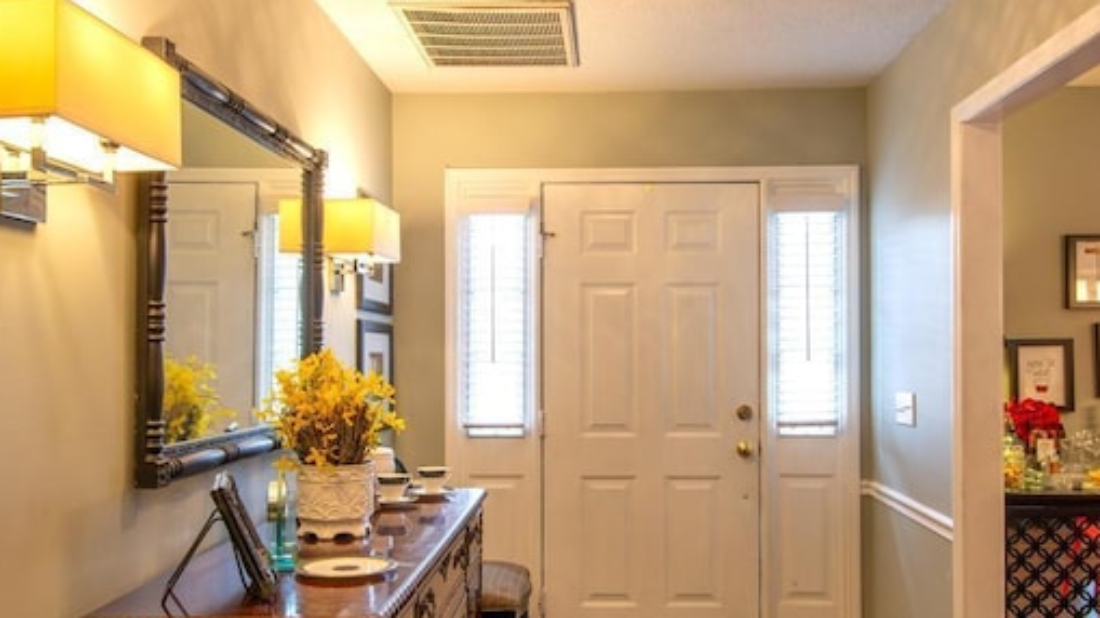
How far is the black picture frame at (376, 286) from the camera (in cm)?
378.7
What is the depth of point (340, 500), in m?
2.21
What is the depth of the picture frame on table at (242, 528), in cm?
170.6
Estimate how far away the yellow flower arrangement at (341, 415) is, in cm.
219.7
